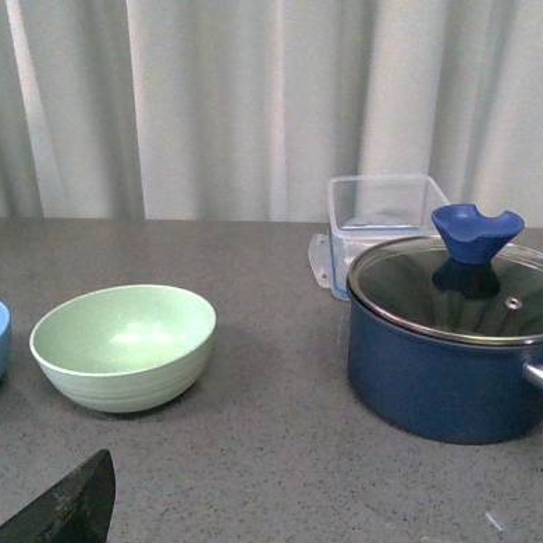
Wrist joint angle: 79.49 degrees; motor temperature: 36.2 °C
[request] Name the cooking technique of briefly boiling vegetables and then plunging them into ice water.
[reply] Blanching
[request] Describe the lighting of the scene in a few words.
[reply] Soft, even indoor lighting
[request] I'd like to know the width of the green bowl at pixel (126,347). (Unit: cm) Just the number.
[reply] 12.5
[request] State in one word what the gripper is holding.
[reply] Nothing
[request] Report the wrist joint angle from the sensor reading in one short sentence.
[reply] The wrist joint angle is 79.49 degrees.
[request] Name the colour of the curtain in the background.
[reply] Off-white
